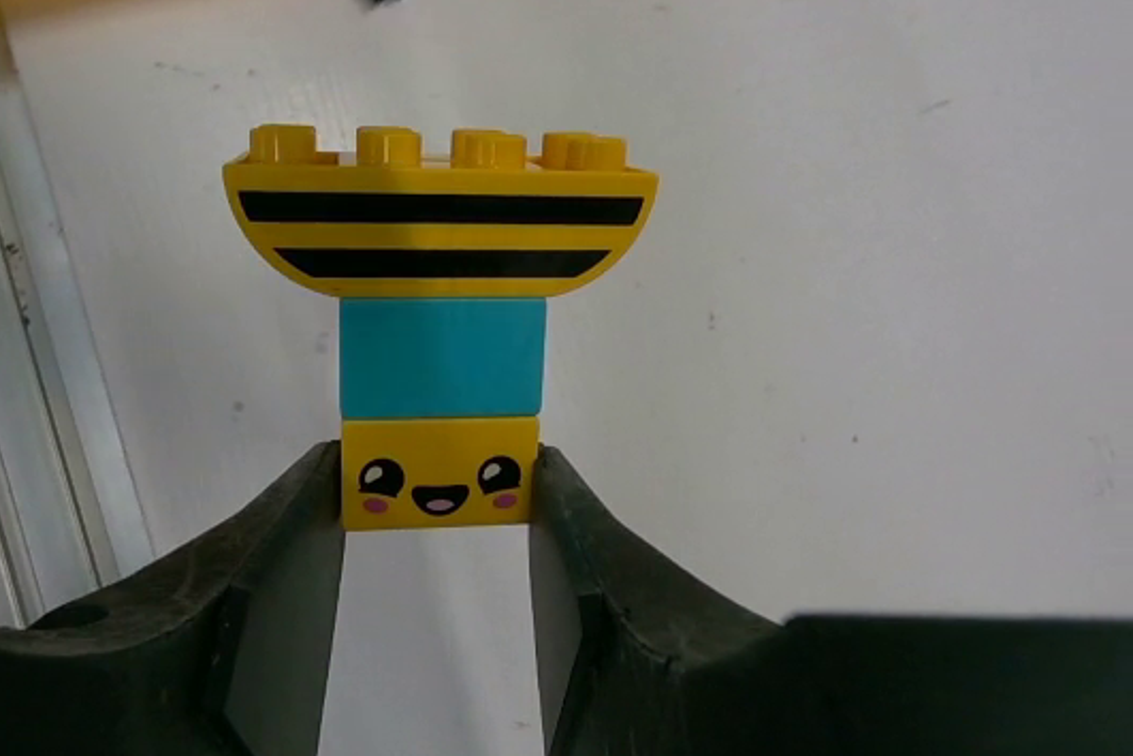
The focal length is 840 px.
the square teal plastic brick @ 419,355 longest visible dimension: 3 cm
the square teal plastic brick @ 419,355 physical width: 2 cm
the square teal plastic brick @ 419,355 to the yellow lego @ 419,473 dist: 2 cm
